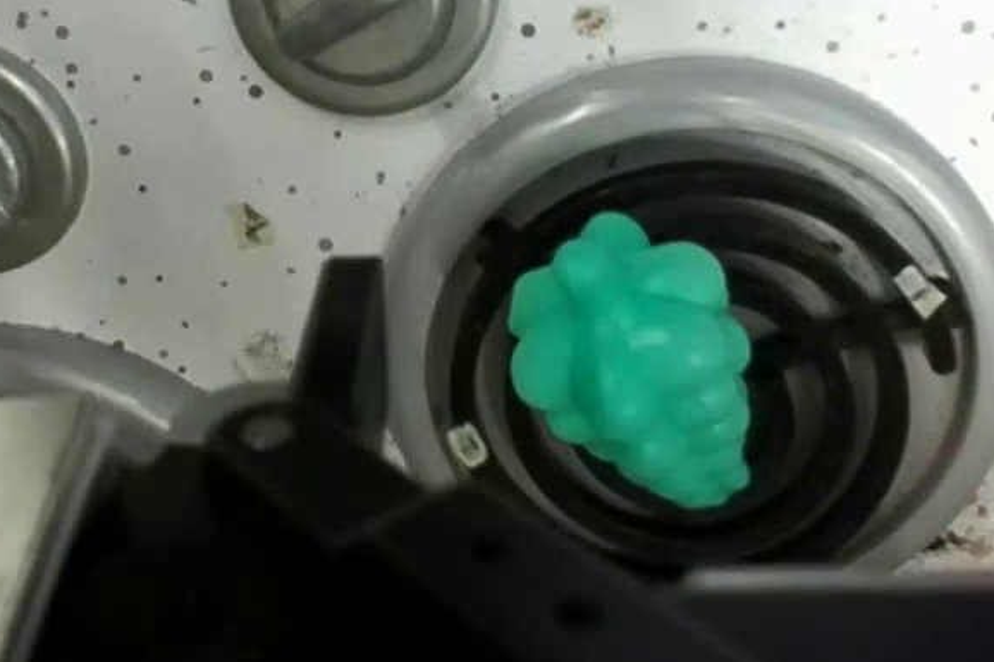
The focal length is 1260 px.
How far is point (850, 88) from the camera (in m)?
0.249
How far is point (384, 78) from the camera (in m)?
0.243
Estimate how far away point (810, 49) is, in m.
0.247
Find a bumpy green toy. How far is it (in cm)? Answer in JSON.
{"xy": [630, 353], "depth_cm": 20.6}
